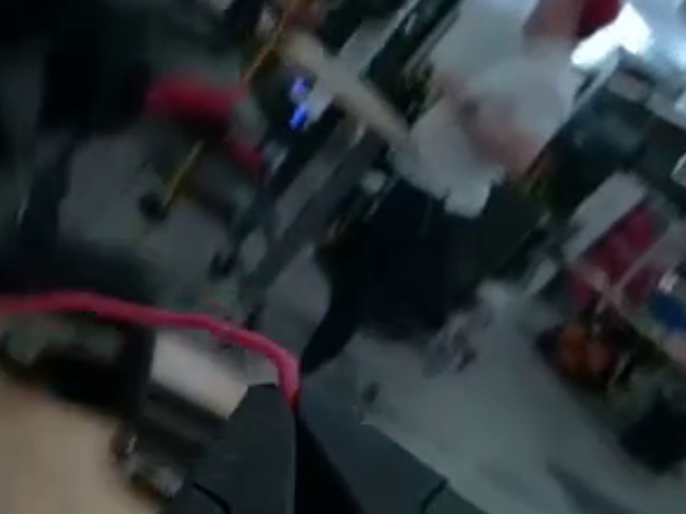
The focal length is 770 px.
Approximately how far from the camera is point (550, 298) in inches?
224.02

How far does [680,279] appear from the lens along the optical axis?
542.7cm

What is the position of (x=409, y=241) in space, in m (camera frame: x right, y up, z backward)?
(0.219, 0.052, -2.823)

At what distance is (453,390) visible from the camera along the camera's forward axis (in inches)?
167.52

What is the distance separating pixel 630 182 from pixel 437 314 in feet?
9.320

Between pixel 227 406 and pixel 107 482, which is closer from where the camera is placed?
pixel 107 482

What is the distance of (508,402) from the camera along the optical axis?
4726 mm

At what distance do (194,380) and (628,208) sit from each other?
5117mm

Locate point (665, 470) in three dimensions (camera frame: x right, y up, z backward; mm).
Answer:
(2034, -1379, -5262)

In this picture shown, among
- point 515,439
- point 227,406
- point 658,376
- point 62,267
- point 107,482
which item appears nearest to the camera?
point 62,267

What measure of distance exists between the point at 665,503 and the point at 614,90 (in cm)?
263.1

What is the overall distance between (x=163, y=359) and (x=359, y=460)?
0.730 m

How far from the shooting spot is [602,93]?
5347 millimetres

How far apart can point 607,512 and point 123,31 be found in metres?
4.492

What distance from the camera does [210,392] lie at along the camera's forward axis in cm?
78.9

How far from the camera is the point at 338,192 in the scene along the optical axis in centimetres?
294.4

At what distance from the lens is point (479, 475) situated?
350.6 cm

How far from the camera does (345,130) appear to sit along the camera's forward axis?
9.705 ft

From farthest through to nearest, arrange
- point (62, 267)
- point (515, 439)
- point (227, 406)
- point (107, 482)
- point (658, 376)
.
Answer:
point (658, 376) > point (515, 439) > point (227, 406) > point (107, 482) > point (62, 267)

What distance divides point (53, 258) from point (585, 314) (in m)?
5.666

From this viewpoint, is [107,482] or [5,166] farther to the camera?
[107,482]

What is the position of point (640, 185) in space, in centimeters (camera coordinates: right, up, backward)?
(190.7, 46.5, -543.9)
